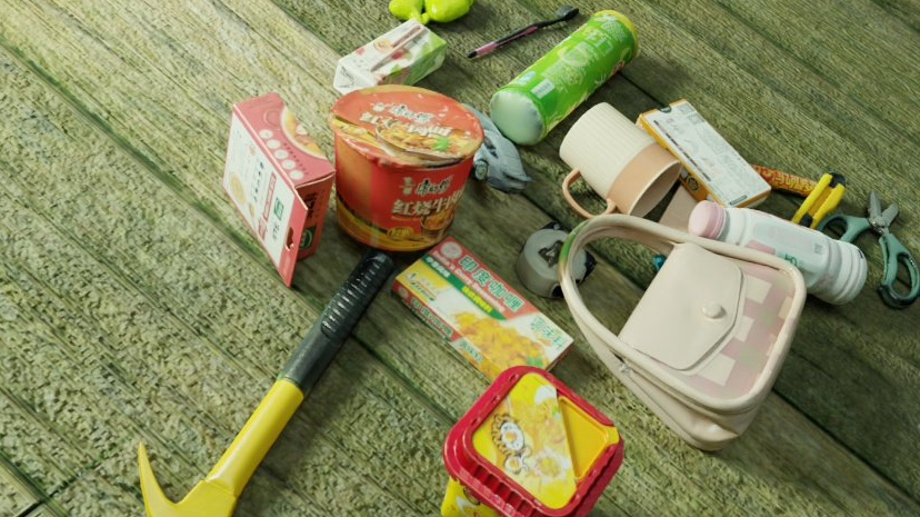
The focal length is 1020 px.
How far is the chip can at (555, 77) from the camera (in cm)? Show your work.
Edges: (500, 131), (627, 19)
Physical span across the line of sight ≈ 19.1 cm
Span in pixels = √((627 − 500)² + (131 − 19)²) = 169 px
Distance from the camera = focal length × physical span ÷ span in pixels = 1020 × 19.1 ÷ 169 = 115.3 cm
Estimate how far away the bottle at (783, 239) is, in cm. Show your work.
Edges: (696, 204), (862, 287)
Physical span across the line of sight ≈ 19.3 cm
Span in pixels = √((862 − 696)² + (287 − 204)²) = 186 px
Distance from the camera = focal length × physical span ÷ span in pixels = 1020 × 19.3 ÷ 186 = 105.8 cm
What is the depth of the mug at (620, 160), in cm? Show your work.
Edges: (565, 135), (654, 206)
Physical span across the line of sight ≈ 12.1 cm
Span in pixels = √((654 − 565)² + (206 − 135)²) = 114 px
Distance from the camera = focal length × physical span ÷ span in pixels = 1020 × 12.1 ÷ 114 = 108.3 cm
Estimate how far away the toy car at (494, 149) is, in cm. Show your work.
Edges: (470, 106), (507, 193)
Physical span across the line of sight ≈ 9.8 cm
Span in pixels = √((507 − 470)² + (193 − 106)²) = 95 px
Distance from the camera = focal length × physical span ÷ span in pixels = 1020 × 9.8 ÷ 95 = 105.2 cm
